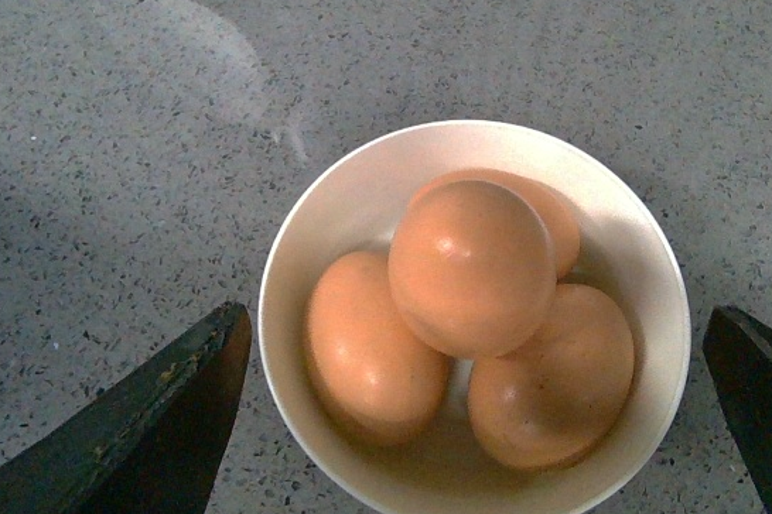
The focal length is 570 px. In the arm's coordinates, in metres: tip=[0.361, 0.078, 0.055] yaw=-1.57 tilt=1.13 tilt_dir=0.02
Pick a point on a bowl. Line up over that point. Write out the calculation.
Bowl: pixel (337, 195)
Going straight down, the gripper lands at: (455, 423)
Gap right in the image ≈ -0.036 m
Gap up in the image ≈ 0.059 m
Image right, in the arm's axes = (cos(yaw), sin(yaw)) = (cos(-1.57), sin(-1.57)) = (0.001, -1.000)
Image up, in the arm's axes = (-sin(yaw), cos(yaw)) = (1.000, 0.001)
Move = gap right · image right + gap up · image up = -0.036 · (0.001, -1.000) + 0.059 · (1.000, 0.001) = (0.059, 0.036) m
New position = tip + move = (0.361, 0.078) + (0.059, 0.036) = (0.420, 0.114) m
Length of the move = √(0.059² + 0.036²) = 0.069 m
Lined up before the move (within 0.02 m)? 0.069 ≥ 0.02, so no
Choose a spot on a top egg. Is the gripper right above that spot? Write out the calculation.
Top egg: pixel (472, 267)
Going straight down, the gripper lands at: (455, 423)
Gap right in the image ≈ 0.003 m
Gap up in the image ≈ 0.019 m
Image right, in the arm's axes = (cos(yaw), sin(yaw)) = (cos(-1.57), sin(-1.57)) = (0.001, -1.000)
Image up, in the arm's axes = (-sin(yaw), cos(yaw)) = (1.000, 0.001)
Move = gap right · image right + gap up · image up = 0.003 · (0.001, -1.000) + 0.019 · (1.000, 0.001) = (0.019, -0.003) m
New position = tip + move = (0.361, 0.078) + (0.019, -0.003) = (0.380, 0.075) m
Length of the move = √(0.019² + (-0.003)²) = 0.019 m
Lined up (within 0.02 m)? 0.019 < 0.02, so yes
